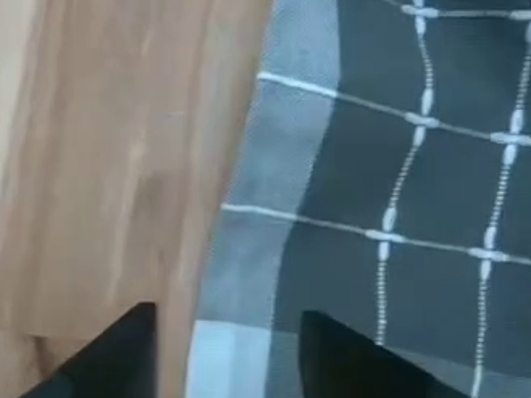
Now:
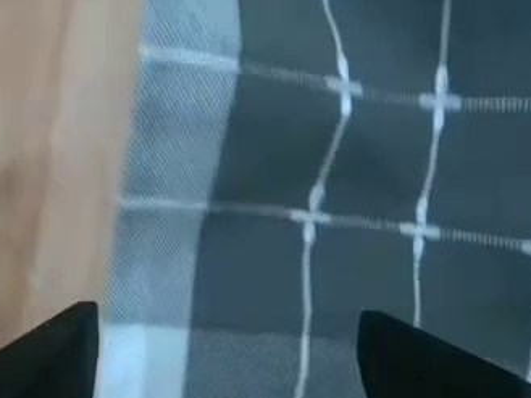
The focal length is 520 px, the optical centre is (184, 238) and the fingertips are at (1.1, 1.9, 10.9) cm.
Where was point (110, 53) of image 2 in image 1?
[237, 81]
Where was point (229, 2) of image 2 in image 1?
[333, 41]
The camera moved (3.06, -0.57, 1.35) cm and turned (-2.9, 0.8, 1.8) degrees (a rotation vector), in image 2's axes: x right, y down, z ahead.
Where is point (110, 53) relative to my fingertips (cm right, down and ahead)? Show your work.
Match in image 1: (237, 81)
Lens distortion: small
With the camera's turn undone = (237, 81) rotated by (2.9, -0.8, -1.8) degrees = (225, 51)
Parallax in x = 225 - 110 = 115 px
Pixels from centre = 225 - 184 = 41 px
Depth = (focal length * move right - pixels from centre * move ahead) / parallax = (520 * 3.06 - 41 * 1.35) / 115 = (1591.2 - 55.35) / 115 = 1535.85 / 115 = 13.4 cm
Right of the camera = (x - centre x) * depth / focal length = (110 - 184) * 13.4 / 520 = -1.9 cm
Down from the camera = (y - centre y) * depth / focal length = (53 - 238) * 13.4 / 520 = -4.8 cm
From the fingertips = (right, down, depth) - fingertips = (-1.9, -4.8, 13.4) - (1.1, 1.9, 10.9) = (-3.0, -6.7, 2.5) cm
Between the fingers? no
